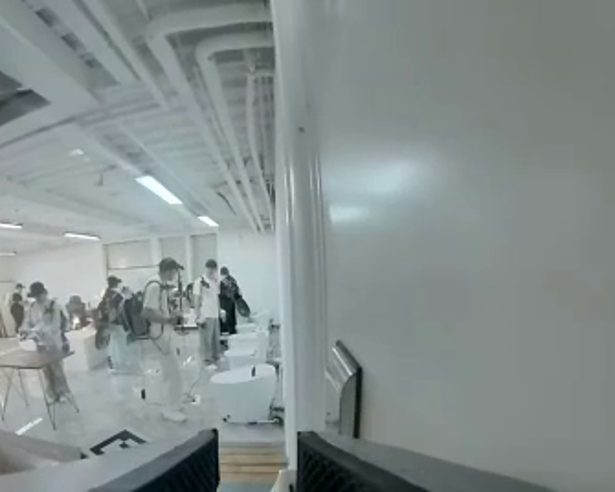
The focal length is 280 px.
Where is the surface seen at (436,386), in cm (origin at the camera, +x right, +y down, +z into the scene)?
(4.9, 4.9, 9.1)

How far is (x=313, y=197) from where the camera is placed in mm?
333

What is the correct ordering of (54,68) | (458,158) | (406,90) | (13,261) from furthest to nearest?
(13,261) > (54,68) > (406,90) > (458,158)

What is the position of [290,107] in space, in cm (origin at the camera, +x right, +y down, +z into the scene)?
(-1.8, -19.1, 37.4)

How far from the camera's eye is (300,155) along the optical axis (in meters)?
0.360

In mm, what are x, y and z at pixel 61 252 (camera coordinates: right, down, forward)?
(-3524, -51, 3093)

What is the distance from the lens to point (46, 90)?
1.102 metres

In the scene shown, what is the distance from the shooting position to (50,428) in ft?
5.284

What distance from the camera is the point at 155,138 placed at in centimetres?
232.7

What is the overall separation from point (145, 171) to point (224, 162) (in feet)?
3.063

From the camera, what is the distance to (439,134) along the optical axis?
92 mm

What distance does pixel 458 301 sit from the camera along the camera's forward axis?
8.4cm

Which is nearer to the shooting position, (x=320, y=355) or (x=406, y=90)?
(x=406, y=90)

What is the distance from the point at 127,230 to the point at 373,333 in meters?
4.458

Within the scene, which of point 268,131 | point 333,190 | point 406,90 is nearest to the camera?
point 406,90

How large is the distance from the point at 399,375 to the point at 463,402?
0.051 metres

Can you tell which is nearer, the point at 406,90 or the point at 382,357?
the point at 406,90

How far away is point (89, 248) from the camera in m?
3.324

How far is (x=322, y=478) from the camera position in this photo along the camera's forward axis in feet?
0.245

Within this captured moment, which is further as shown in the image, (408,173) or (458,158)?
(408,173)

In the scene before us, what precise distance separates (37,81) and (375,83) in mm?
1886

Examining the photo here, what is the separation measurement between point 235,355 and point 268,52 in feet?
10.869

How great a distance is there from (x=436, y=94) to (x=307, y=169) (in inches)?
10.38
